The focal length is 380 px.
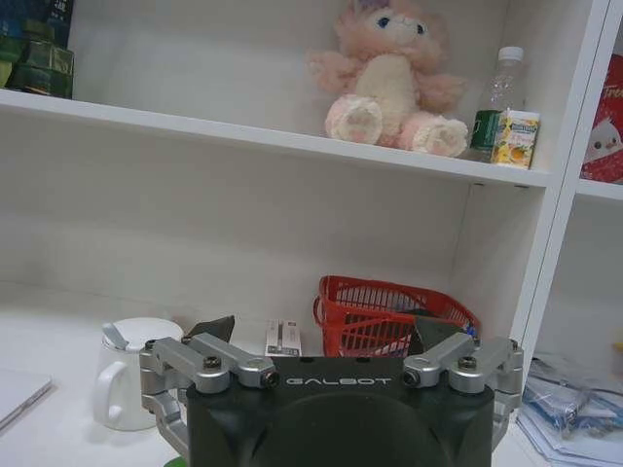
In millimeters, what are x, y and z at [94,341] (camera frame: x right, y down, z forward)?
(-326, 163, 582)

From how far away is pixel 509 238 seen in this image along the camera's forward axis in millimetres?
546

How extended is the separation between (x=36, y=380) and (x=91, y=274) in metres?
0.338

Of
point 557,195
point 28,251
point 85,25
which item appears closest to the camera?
point 557,195

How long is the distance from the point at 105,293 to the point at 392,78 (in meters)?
0.666

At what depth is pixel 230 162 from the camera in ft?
2.348

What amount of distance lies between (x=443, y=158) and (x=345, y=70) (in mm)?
223

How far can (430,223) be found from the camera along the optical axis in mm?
728

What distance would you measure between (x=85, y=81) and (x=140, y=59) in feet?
0.367

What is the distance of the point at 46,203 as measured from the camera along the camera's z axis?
0.733m

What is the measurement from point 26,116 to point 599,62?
0.903 meters

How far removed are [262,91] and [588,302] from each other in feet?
2.471

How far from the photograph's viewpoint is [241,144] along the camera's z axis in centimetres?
55.3

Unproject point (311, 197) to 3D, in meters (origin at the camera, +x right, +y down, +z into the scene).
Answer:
(0.008, -0.074, 0.724)

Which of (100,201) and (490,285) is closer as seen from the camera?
(490,285)

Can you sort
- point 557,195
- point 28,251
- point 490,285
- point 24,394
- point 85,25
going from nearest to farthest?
point 24,394, point 557,195, point 490,285, point 85,25, point 28,251

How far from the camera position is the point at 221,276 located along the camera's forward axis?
0.750 meters

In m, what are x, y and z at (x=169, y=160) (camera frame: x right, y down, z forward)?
(-0.258, -0.144, 0.717)

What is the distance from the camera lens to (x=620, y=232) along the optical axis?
0.724 meters

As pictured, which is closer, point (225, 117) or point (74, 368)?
point (74, 368)

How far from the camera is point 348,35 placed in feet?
1.986

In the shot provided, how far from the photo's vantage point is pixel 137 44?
68.4 cm

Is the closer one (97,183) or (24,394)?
(24,394)
